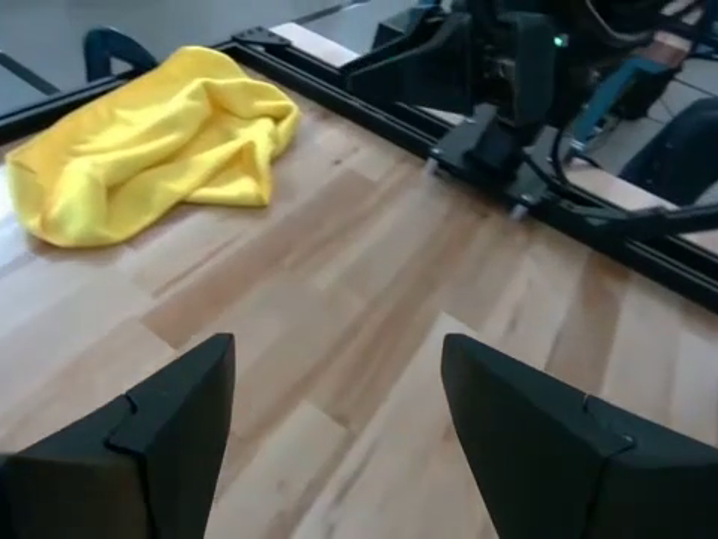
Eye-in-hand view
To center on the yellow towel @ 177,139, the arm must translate left.
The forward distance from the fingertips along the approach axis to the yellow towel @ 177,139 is 37.8 cm.
